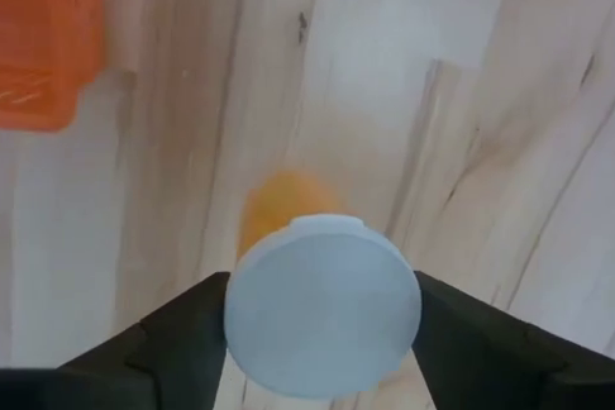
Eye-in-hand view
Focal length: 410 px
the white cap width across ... 4.3 cm
